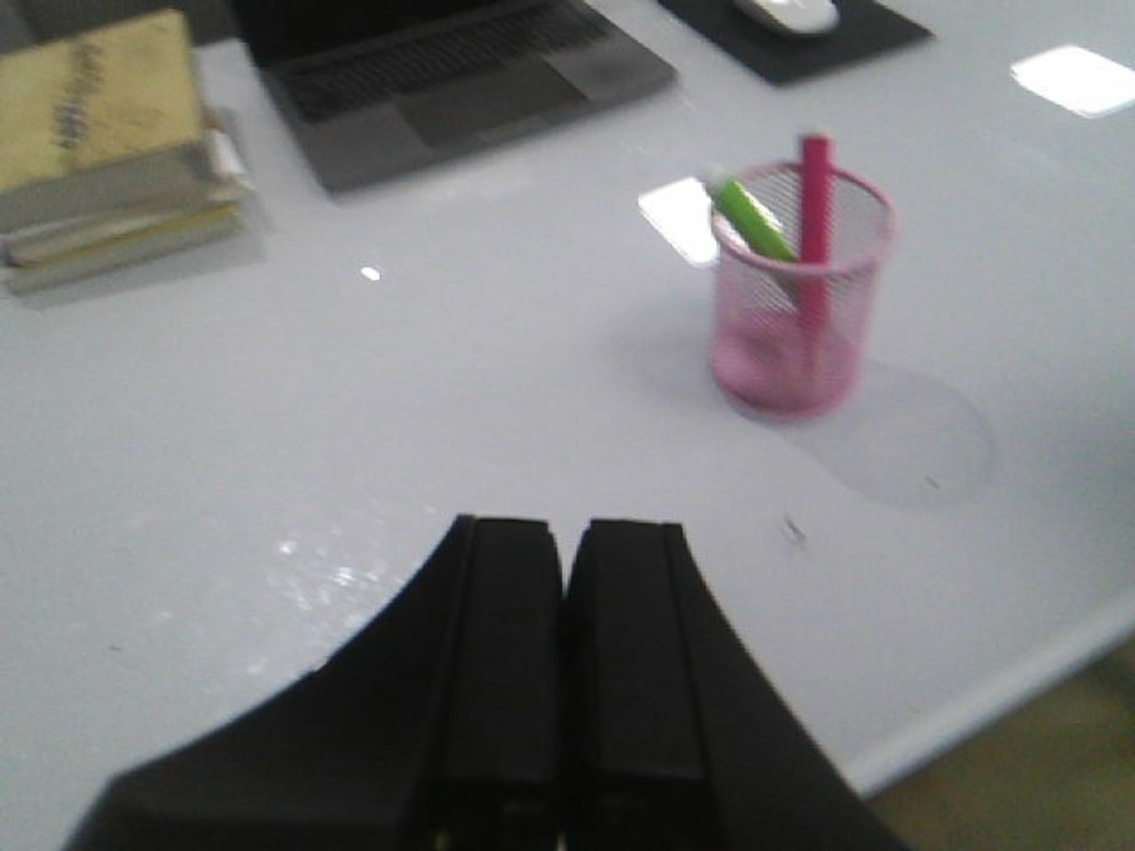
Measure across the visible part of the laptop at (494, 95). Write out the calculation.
Physical size ≈ 30.2 cm
Endpoints: (272, 95), (641, 95)
Size in pixels = 641 − 272 = 369 px
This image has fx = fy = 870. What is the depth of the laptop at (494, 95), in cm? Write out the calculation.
Distance from the camera = focal length × physical size ÷ size in pixels = 870 × 30.2 ÷ 369 = 71.2 cm
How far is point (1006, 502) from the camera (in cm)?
41.4
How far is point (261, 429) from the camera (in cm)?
47.7
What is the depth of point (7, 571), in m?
0.42
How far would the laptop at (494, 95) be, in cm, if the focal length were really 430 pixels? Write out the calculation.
Distance from the camera = focal length × physical size ÷ size in pixels = 430 × 30.2 ÷ 369 = 35.2 cm
